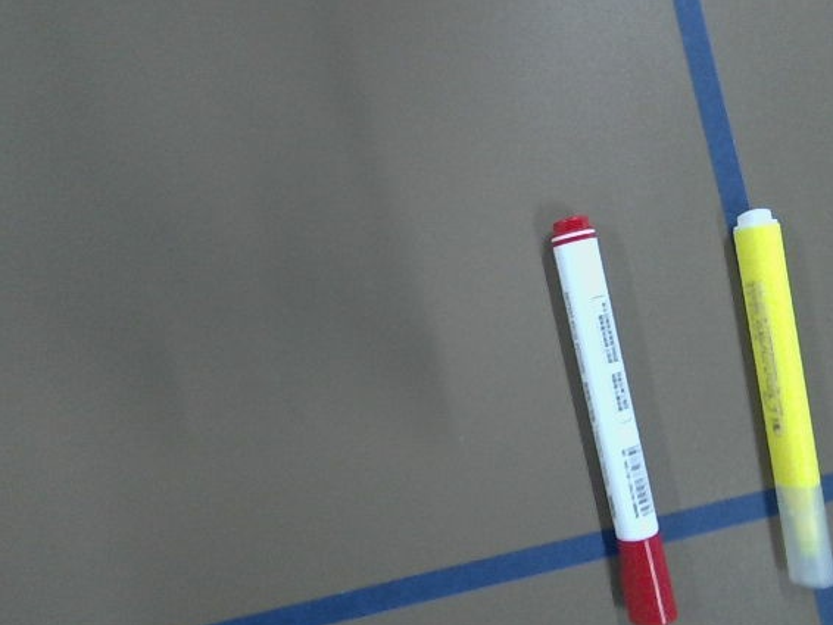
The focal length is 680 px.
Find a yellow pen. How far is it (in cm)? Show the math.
Pixel: (757, 234)
Opposite edges: (753, 209), (813, 587)
Apparent span = √((813 - 753)² + (587 - 209)²) = 383 px
True span ≈ 13.4 cm
Depth = focal length · true span / apparent span = 680 · 13.4 / 383 = 23.8 cm
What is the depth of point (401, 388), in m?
0.244
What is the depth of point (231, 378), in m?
0.242
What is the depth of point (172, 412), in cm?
24.1
